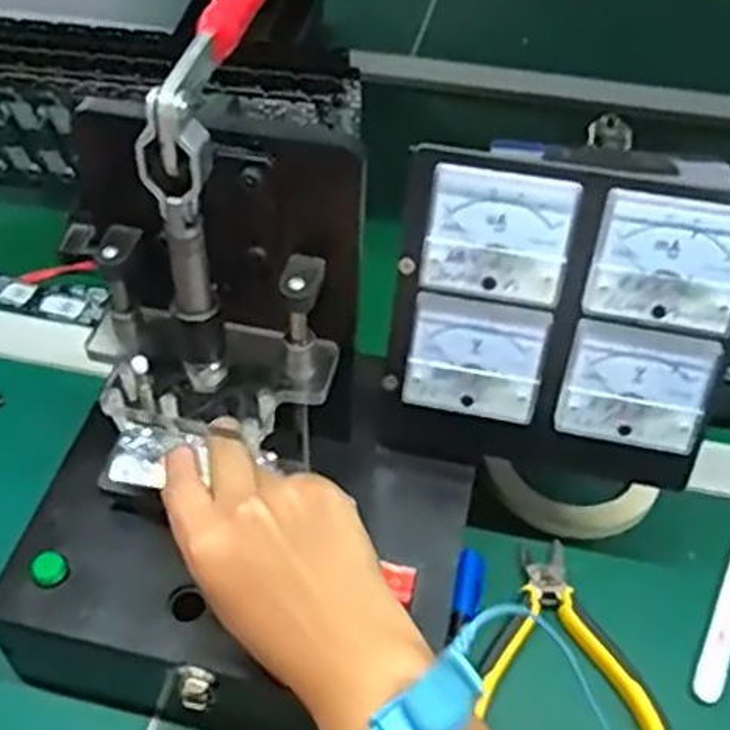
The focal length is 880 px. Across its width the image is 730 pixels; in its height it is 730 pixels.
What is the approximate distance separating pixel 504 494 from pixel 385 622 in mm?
194

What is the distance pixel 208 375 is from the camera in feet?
1.324

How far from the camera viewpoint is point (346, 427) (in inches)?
18.77

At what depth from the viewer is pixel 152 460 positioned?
42.0cm

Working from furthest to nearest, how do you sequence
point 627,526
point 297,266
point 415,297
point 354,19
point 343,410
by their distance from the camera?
1. point 354,19
2. point 627,526
3. point 343,410
4. point 415,297
5. point 297,266

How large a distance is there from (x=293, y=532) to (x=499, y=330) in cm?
14.4

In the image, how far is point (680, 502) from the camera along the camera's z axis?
54.9cm

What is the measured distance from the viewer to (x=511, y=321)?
16.57 inches

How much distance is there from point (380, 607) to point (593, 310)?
0.165 metres

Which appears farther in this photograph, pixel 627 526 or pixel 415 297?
pixel 627 526

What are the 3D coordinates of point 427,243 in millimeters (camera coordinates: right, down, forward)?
(28, -56, 403)

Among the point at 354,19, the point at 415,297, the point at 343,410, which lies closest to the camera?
the point at 415,297

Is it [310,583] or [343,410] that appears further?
[343,410]

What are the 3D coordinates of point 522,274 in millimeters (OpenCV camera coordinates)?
(72, -41, 405)

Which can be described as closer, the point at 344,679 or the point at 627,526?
the point at 344,679

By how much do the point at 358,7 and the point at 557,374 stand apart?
3.224 ft

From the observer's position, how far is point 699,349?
16.22 inches

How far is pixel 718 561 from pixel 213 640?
0.299 metres

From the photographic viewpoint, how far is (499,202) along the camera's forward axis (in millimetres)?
396

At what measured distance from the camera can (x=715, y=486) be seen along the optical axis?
56.7cm

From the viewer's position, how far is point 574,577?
54.4 centimetres

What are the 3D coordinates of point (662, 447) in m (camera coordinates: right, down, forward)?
(0.143, 0.040, 0.432)

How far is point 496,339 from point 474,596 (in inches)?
6.01
